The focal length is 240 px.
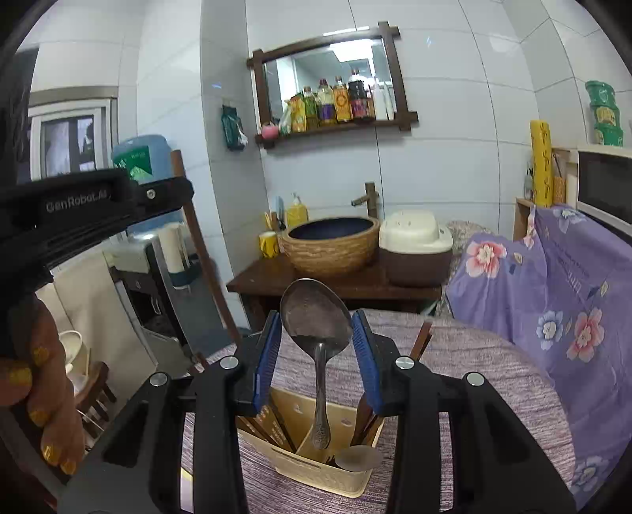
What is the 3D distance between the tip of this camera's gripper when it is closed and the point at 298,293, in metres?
0.02

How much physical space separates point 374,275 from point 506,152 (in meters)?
0.88

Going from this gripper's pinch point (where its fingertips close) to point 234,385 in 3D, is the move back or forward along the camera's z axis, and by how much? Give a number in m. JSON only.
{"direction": "back", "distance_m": 0.059}

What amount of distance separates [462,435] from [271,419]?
0.863 feet

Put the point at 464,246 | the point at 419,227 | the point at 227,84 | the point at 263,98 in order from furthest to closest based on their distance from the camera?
the point at 263,98 > the point at 227,84 > the point at 464,246 > the point at 419,227

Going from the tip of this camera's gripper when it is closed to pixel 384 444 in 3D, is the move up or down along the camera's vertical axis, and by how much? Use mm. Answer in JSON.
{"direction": "down", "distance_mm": 248}

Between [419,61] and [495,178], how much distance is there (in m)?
0.65

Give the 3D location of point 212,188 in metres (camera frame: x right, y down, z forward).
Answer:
(-0.403, -0.259, 0.859)

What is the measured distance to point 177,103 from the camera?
2.495 ft

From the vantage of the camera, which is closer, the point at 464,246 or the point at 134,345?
the point at 464,246

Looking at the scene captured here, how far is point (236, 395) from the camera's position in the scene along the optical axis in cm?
6.6

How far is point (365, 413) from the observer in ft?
0.62

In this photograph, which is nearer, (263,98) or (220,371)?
(220,371)

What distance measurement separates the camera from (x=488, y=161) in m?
0.85

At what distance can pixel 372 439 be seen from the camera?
180 mm

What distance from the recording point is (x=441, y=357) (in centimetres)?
41.2

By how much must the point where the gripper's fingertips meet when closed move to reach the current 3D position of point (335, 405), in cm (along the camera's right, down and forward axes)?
(1.9, 11.9, 8.7)

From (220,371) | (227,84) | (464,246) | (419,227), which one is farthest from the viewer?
(227,84)

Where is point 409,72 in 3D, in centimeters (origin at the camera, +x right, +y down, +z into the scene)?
(42.2, -83.1, 81.2)

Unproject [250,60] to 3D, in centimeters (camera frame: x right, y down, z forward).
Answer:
(-35.2, -103.0, 94.6)

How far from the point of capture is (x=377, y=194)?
1.03m

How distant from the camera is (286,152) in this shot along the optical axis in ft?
3.71

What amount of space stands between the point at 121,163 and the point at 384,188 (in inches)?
44.39

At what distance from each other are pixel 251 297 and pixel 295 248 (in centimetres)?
28.9

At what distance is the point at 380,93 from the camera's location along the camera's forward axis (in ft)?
2.73

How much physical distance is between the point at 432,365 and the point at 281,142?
3.721ft

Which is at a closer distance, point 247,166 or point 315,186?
point 247,166
